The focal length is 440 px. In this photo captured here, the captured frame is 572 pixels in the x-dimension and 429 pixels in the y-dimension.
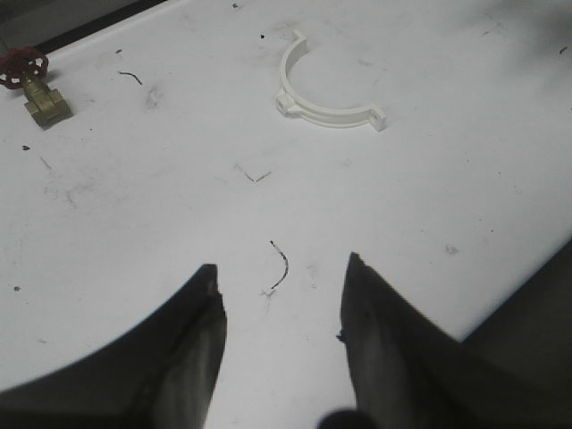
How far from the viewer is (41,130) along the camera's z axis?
43.4 cm

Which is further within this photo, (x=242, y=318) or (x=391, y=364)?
(x=242, y=318)

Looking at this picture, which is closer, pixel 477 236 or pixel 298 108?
pixel 477 236

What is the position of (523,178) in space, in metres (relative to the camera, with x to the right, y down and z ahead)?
(0.209, -0.014, 0.390)

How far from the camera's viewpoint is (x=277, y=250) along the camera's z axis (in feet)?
1.18

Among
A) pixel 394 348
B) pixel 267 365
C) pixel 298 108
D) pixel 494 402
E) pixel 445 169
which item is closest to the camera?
pixel 494 402

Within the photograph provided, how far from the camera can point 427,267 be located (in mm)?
349

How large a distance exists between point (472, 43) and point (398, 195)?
219 millimetres

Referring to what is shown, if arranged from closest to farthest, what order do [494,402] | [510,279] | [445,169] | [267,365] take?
[494,402]
[267,365]
[510,279]
[445,169]

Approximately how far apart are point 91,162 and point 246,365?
23.8 centimetres

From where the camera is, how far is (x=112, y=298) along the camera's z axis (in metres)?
0.34

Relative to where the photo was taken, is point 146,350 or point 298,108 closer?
point 146,350

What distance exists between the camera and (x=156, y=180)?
40.1 centimetres

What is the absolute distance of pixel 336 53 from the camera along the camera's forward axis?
18.93 inches

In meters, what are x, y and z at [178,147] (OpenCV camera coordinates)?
(-0.104, -0.045, 0.419)

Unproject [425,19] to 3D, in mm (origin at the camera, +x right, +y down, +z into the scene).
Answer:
(159, -201, 505)

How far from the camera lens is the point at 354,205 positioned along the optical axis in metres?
0.38

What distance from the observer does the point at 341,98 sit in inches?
17.54

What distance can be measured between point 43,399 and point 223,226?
31.4 cm

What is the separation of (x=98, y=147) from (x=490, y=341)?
1.225ft

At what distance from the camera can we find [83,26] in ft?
1.67

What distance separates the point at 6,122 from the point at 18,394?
18.12 inches

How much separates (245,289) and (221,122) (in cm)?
17.4
